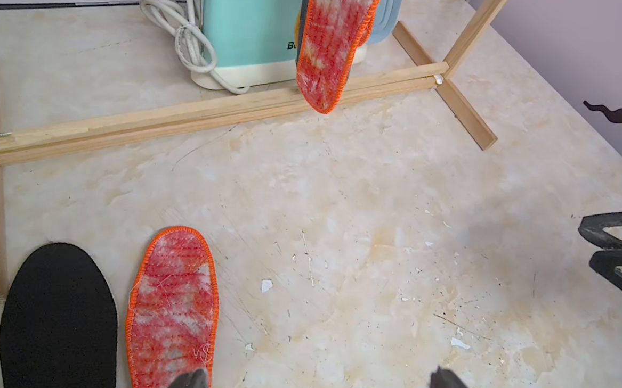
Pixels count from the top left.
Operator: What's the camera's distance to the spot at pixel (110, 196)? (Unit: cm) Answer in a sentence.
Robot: Seen from the camera, the spot at pixel (110, 196) lies at a depth of 36 centimeters.
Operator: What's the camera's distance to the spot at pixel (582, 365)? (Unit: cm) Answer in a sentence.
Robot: Seen from the camera, the spot at pixel (582, 365) lies at a depth of 39 centimeters.
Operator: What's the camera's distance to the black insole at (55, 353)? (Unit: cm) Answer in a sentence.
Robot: Seen from the camera, the black insole at (55, 353) lies at a depth of 27 centimeters.
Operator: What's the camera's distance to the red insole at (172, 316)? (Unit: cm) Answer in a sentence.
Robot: Seen from the camera, the red insole at (172, 316) lies at a depth of 31 centimeters.
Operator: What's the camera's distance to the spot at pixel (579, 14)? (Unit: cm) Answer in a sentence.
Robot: Seen from the camera, the spot at pixel (579, 14) lies at a depth of 70 centimeters.
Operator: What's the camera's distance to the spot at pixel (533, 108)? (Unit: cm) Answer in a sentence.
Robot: Seen from the camera, the spot at pixel (533, 108) lies at a depth of 65 centimeters.
